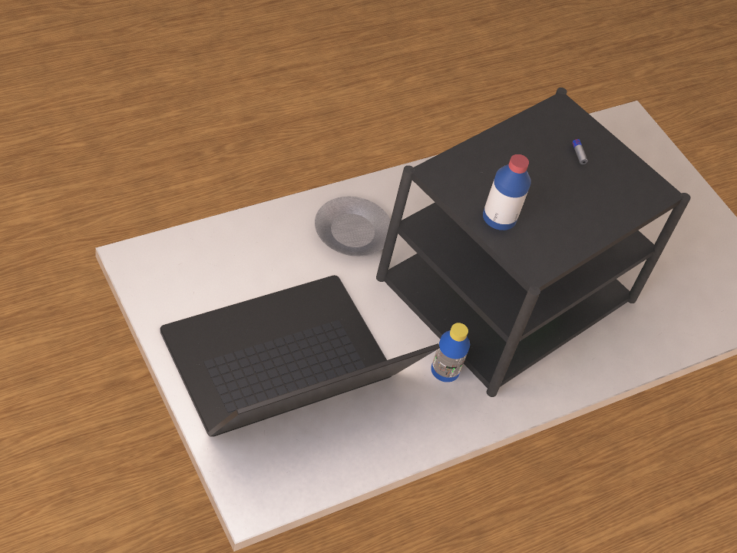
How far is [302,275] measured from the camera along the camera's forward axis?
2.285m

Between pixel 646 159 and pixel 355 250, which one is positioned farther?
pixel 646 159

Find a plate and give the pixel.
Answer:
(352, 226)

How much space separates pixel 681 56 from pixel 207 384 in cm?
283.3

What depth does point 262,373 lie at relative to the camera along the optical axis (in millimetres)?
2118

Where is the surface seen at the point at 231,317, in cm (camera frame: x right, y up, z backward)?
(-24.6, -7.4, -218.4)

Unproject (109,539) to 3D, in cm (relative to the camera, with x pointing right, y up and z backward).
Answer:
(-61.2, -62.1, -287.3)

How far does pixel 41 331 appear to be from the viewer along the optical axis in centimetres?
320.8

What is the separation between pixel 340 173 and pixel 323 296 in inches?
60.27

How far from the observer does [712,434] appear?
131.29 inches

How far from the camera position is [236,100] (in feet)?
12.668

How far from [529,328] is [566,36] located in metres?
2.464

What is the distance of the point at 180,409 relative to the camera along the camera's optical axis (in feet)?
6.765

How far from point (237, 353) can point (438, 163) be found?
19.01 inches

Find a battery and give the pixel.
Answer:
[580,151]

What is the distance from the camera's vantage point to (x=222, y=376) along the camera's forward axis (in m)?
2.102

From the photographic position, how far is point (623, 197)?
2117 mm

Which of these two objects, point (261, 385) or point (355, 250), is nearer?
point (261, 385)

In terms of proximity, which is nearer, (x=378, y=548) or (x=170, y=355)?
(x=170, y=355)
